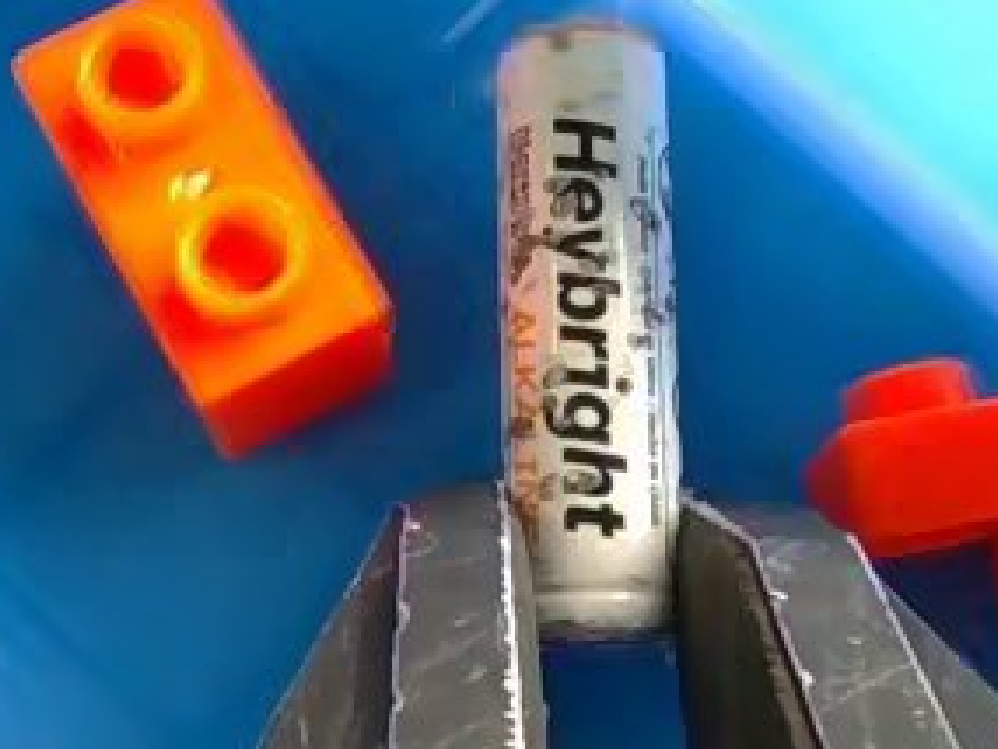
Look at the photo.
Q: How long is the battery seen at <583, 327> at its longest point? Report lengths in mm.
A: about 47 mm
